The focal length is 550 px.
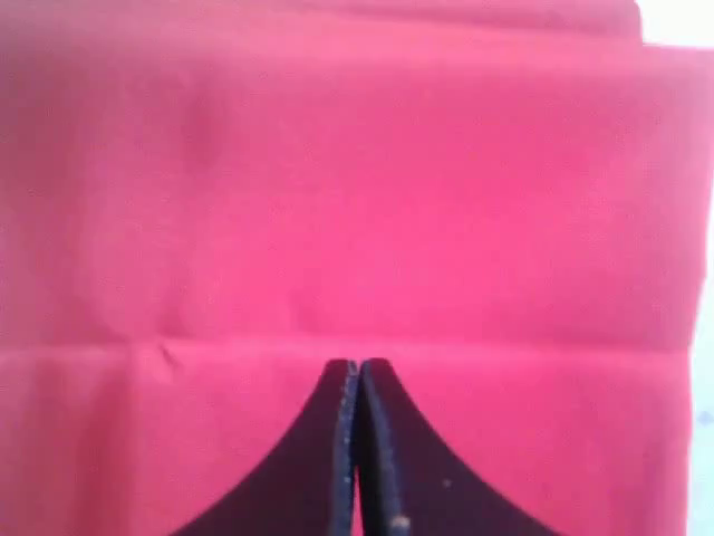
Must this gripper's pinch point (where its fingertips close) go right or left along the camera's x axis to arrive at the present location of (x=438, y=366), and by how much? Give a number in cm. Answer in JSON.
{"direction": "right", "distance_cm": 3.0}

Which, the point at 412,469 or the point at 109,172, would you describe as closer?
the point at 412,469

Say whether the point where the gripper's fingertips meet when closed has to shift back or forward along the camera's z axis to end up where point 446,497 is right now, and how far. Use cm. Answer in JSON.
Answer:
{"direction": "back", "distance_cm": 5.1}

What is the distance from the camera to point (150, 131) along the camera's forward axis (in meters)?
0.195

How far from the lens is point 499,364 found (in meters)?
0.211

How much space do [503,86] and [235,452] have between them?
0.549 ft

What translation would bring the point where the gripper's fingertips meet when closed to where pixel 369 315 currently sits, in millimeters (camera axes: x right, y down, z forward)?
(4, -8, 87)

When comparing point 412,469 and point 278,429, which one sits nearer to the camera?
point 412,469

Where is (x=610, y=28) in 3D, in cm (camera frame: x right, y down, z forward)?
(10.0, -8.5, 21.8)

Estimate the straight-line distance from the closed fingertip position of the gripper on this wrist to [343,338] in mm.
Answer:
86

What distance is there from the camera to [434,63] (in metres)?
0.207

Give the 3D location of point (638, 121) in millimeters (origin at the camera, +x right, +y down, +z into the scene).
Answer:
(111, -49, 217)

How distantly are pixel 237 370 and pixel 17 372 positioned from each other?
2.93 inches

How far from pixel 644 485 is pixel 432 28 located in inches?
7.64

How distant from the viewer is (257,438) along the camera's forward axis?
0.198m

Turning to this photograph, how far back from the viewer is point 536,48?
21.3 centimetres

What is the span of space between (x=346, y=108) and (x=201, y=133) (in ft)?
0.175

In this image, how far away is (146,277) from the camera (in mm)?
197

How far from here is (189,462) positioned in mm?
195

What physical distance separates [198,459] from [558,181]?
16.9 centimetres

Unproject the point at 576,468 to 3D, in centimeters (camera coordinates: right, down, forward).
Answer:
(8.5, 8.5, 21.2)

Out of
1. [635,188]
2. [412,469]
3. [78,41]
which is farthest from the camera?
[635,188]

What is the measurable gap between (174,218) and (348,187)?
0.064 meters

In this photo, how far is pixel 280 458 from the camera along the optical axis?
0.257 ft

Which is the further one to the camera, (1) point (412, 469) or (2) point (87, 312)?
(2) point (87, 312)

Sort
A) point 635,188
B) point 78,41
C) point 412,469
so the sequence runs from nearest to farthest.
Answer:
point 412,469 → point 78,41 → point 635,188

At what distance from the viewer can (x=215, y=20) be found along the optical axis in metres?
0.197
